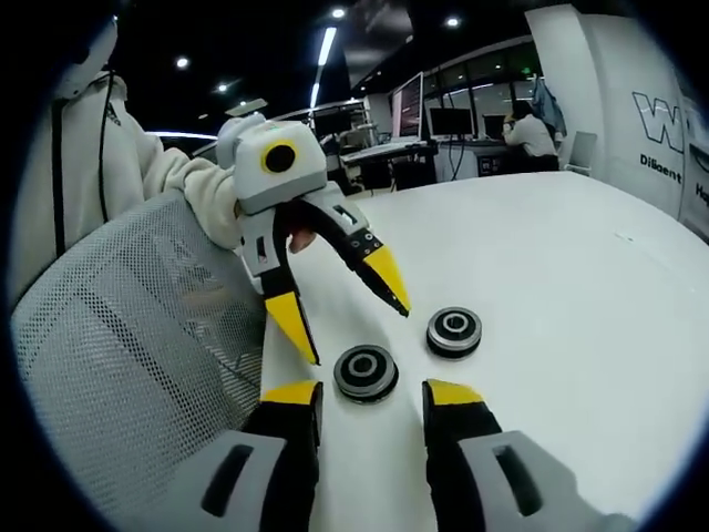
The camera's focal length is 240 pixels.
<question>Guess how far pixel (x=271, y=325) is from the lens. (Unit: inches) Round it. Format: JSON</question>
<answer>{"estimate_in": 9}</answer>
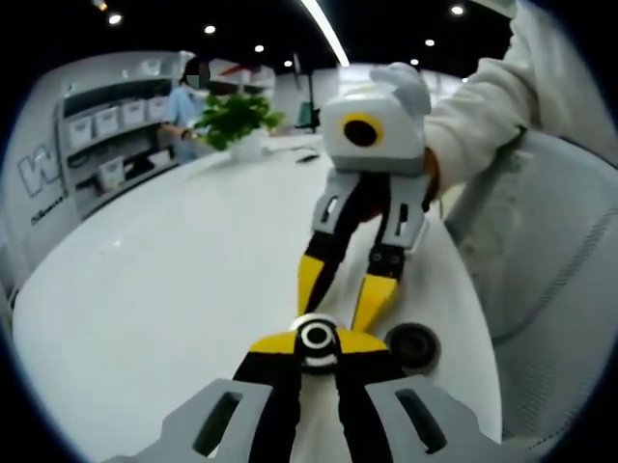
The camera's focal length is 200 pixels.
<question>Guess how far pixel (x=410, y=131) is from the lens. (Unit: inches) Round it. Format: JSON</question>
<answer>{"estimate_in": 4}</answer>
